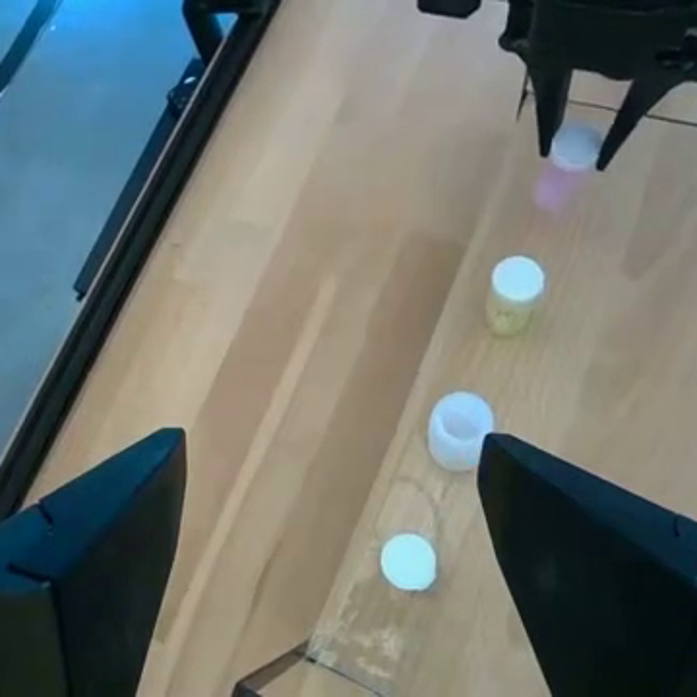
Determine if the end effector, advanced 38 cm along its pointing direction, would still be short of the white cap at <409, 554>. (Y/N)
N.
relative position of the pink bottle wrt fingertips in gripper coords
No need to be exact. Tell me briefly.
It's 15 cm to the right, 5 cm up and 27 cm forward.
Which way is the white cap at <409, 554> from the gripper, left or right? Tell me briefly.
Right for the white cap at <409, 554>.
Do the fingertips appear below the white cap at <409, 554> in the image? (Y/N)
N.
